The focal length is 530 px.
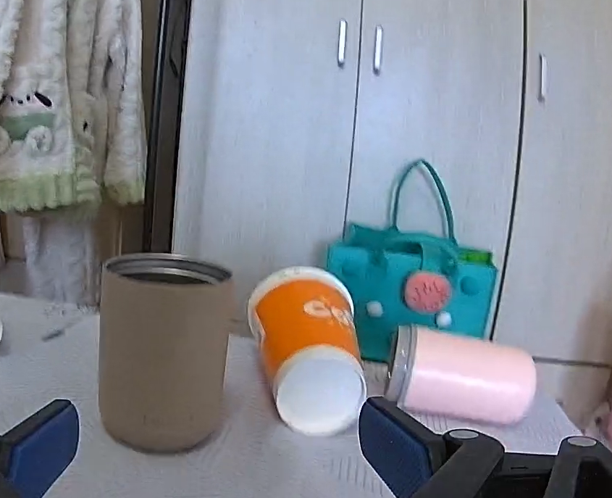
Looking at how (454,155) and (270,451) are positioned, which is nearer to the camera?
(270,451)

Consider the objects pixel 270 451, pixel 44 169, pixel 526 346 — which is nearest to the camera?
pixel 270 451

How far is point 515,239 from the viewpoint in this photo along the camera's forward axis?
109.1cm

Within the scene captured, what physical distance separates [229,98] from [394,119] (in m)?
0.34

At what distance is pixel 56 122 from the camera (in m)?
0.79

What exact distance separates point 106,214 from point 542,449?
1076 mm

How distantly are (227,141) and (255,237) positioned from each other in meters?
0.20

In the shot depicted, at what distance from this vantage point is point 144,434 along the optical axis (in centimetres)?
27.9

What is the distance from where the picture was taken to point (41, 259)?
108.2 centimetres

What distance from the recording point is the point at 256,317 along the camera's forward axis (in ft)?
1.39

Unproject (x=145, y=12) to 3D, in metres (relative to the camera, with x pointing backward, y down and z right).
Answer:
(-1.205, -0.593, -0.374)

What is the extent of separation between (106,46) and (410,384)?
882mm

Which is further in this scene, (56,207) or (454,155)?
(454,155)

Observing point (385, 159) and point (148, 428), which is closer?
point (148, 428)

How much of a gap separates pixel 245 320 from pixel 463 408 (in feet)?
2.62

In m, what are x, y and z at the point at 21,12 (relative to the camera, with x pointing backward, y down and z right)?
(-0.700, -0.382, -0.426)

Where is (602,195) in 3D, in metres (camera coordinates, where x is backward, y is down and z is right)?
(-1.072, -0.127, 0.669)

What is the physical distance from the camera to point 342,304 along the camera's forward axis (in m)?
0.42

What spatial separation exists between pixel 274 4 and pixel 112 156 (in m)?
0.46

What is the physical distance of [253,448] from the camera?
309 millimetres

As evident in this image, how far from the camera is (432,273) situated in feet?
2.89

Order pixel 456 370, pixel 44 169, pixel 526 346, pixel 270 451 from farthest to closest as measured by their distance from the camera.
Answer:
pixel 526 346
pixel 44 169
pixel 456 370
pixel 270 451

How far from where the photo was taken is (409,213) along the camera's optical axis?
1.08 meters
